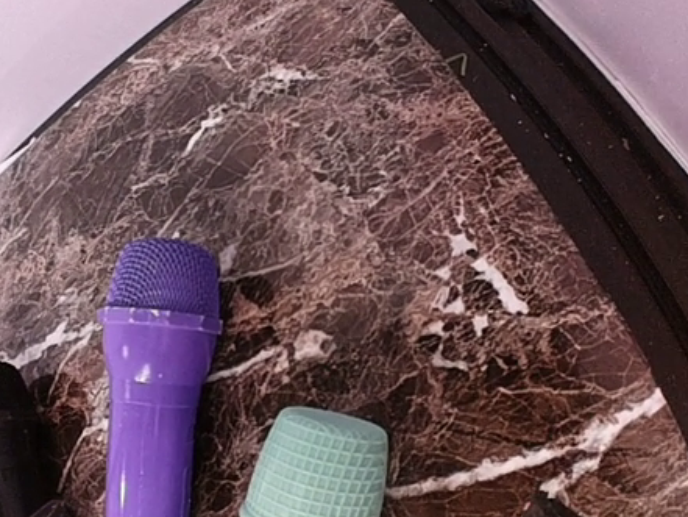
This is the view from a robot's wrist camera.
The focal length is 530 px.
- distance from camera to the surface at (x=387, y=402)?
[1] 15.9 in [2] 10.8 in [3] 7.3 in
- 3
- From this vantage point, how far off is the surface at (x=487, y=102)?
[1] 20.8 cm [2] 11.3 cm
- 1
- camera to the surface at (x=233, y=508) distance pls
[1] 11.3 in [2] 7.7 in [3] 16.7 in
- 2
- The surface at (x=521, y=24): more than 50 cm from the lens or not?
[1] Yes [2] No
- 2
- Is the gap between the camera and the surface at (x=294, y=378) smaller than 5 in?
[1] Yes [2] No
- 2
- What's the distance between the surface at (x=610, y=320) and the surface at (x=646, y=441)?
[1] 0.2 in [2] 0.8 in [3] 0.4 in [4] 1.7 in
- 4
